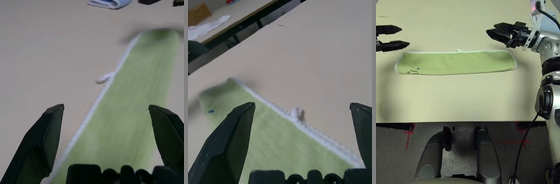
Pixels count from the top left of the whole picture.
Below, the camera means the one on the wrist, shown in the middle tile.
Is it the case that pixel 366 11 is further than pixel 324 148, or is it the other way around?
pixel 366 11

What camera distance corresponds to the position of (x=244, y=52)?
630mm

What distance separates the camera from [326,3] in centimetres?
73.9

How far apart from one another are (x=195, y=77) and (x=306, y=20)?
0.446 m

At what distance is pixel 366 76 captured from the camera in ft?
1.032

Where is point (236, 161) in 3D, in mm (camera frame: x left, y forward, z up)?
(22, 89, -35)

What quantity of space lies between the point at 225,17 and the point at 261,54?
3.057 feet

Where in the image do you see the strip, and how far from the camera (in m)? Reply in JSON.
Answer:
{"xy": [276, 140], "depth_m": 0.268}

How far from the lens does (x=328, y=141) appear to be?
9.21 inches

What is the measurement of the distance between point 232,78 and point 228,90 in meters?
0.056

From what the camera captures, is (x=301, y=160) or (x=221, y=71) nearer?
(x=301, y=160)

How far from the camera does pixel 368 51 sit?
370 mm

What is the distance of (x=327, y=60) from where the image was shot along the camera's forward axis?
0.400 m

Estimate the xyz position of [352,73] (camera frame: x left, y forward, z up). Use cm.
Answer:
(-13.7, 33.5, 3.5)

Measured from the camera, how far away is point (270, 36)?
0.664 metres

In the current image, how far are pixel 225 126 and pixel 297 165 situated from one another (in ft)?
0.527

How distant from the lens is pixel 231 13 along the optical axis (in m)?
1.431

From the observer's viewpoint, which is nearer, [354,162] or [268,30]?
[354,162]
